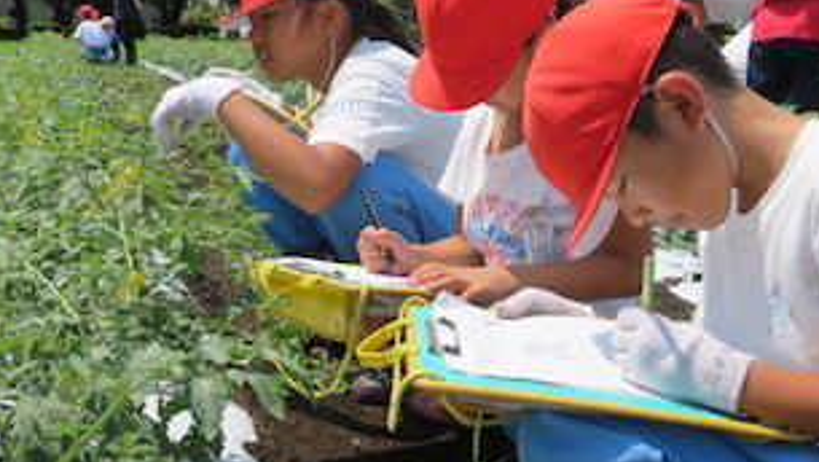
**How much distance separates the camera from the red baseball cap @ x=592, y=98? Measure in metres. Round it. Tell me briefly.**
Approximately 1.12 metres.

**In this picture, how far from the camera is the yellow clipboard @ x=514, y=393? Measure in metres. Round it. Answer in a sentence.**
I'd say 1.19 metres.

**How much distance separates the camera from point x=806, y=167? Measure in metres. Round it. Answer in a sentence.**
Its depth is about 1.13 metres.

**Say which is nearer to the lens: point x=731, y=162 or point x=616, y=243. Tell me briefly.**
Point x=731, y=162.

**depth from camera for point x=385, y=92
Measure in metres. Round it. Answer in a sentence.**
The camera is 1.76 metres from point x=385, y=92.

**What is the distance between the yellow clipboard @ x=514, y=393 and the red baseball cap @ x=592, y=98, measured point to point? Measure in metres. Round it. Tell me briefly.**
approx 0.23 metres

